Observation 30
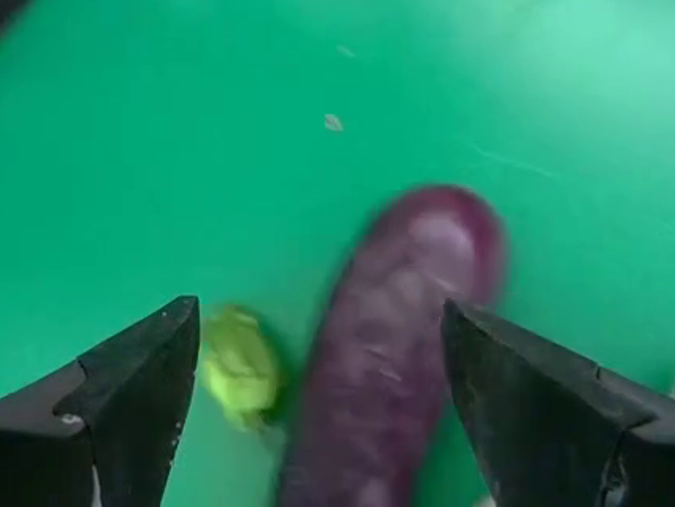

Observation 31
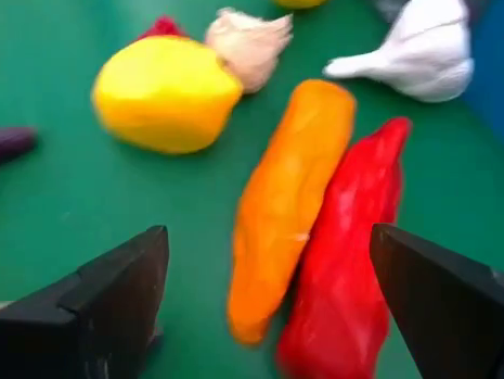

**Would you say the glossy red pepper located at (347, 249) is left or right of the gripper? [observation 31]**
right

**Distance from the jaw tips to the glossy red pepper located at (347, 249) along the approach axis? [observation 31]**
about 2.5cm

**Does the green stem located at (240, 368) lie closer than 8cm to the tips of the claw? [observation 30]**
yes

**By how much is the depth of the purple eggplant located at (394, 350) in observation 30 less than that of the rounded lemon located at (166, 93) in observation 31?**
2.8cm

